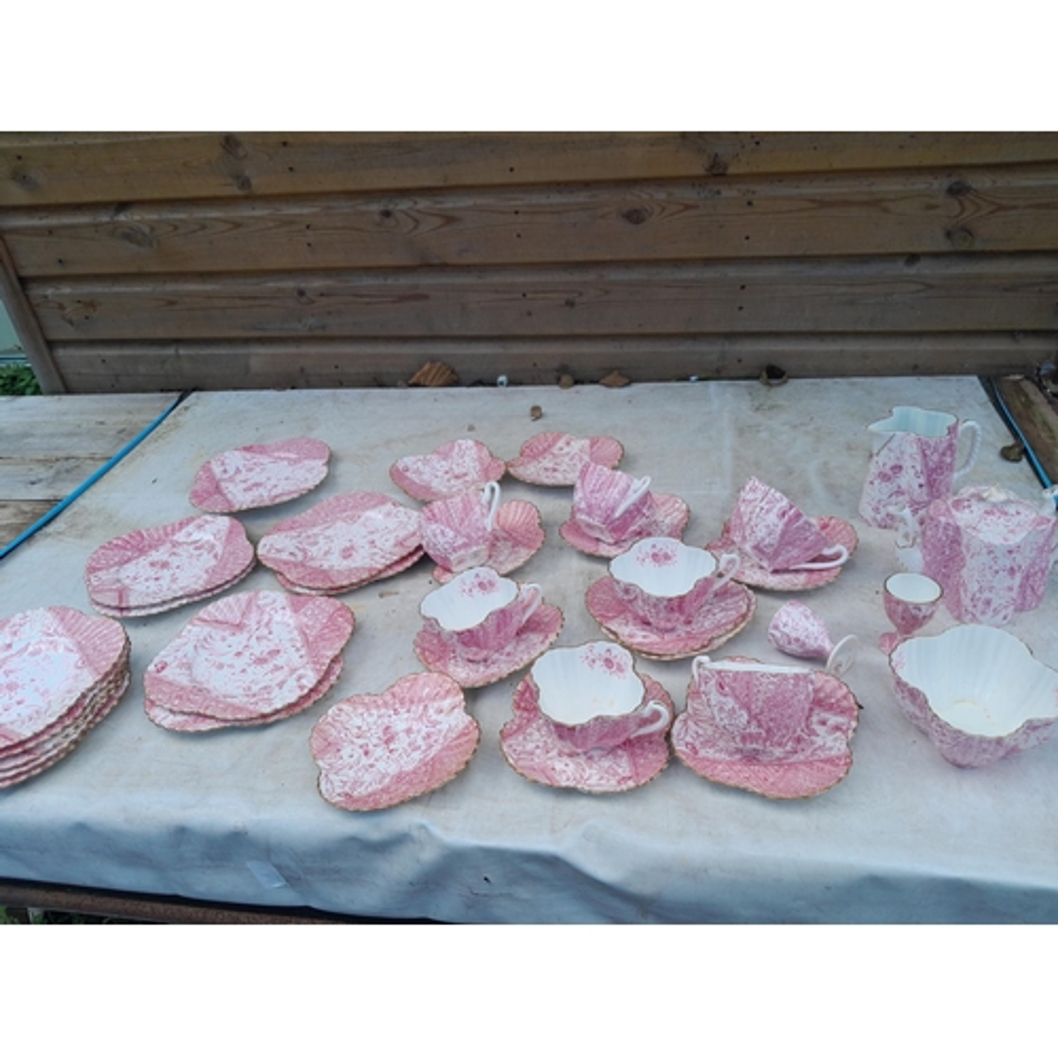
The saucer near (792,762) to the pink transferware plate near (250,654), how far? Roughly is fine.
0.45 metres

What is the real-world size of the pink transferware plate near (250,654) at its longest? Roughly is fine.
0.18 metres

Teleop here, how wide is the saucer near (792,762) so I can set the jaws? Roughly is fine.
0.13 metres

